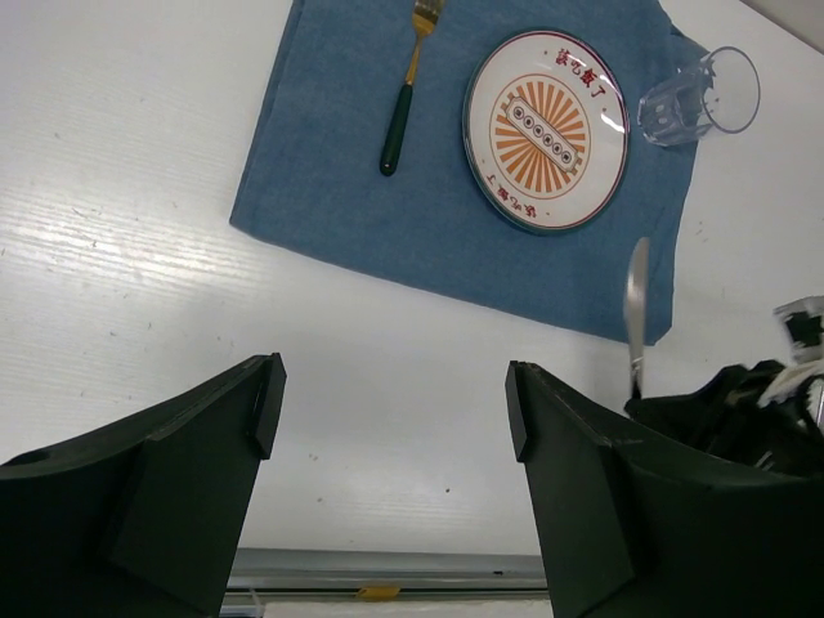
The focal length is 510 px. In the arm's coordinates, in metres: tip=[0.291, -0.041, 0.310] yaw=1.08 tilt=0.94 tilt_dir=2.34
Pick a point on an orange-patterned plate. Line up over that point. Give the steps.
Orange-patterned plate: at (545, 110)
Spot straight below the gripper: (267, 331)
Gap right in the picture ≈ 0.270 m
Gap up in the picture ≈ 0.223 m
Picture right, in the arm's axes = (cos(yaw), sin(yaw)) = (cos(1.08), sin(1.08)) = (0.471, 0.882)
Picture up, in the arm's axes = (-sin(yaw), cos(yaw)) = (-0.882, 0.471)
Move = gap right · picture right + gap up · picture up = 0.270 · (0.471, 0.882) + 0.223 · (-0.882, 0.471) = (-0.070, 0.343) m
Goal = tip + move = (0.291, -0.041) + (-0.070, 0.343) = (0.221, 0.302) m
Distance to move = √((-0.070)² + 0.343²) = 0.350 m
Lined up already (within 0.02 m)? 0.350 ≥ 0.02, so no
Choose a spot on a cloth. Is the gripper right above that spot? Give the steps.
Cloth: at (421, 228)
Spot straight below the gripper: (267, 331)
Gap right in the picture ≈ 0.136 m
Gap up in the picture ≈ 0.094 m
Picture right, in the arm's axes = (cos(yaw), sin(yaw)) = (cos(1.08), sin(1.08)) = (0.471, 0.882)
Picture up, in the arm's axes = (-sin(yaw), cos(yaw)) = (-0.882, 0.471)
Move = gap right · picture right + gap up · picture up = 0.136 · (0.471, 0.882) + 0.094 · (-0.882, 0.471) = (-0.019, 0.164) m
Goal = tip + move = (0.291, -0.041) + (-0.019, 0.164) = (0.272, 0.123) m
Distance to move = √((-0.019)² + 0.164²) = 0.165 m
Lined up (within 0.02 m)? 0.165 ≥ 0.02, so no
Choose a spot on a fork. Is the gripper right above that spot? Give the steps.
Fork: at (393, 144)
Spot straight below the gripper: (267, 331)
Gap right in the picture ≈ 0.104 m
Gap up in the picture ≈ 0.166 m
Picture right, in the arm's axes = (cos(yaw), sin(yaw)) = (cos(1.08), sin(1.08)) = (0.471, 0.882)
Picture up, in the arm's axes = (-sin(yaw), cos(yaw)) = (-0.882, 0.471)
Move = gap right · picture right + gap up · picture up = 0.104 · (0.471, 0.882) + 0.166 · (-0.882, 0.471) = (-0.097, 0.170) m
Goal = tip + move = (0.291, -0.041) + (-0.097, 0.170) = (0.194, 0.129) m
Distance to move = √((-0.097)² + 0.170²) = 0.196 m
Lined up (within 0.02 m)? 0.196 ≥ 0.02, so no
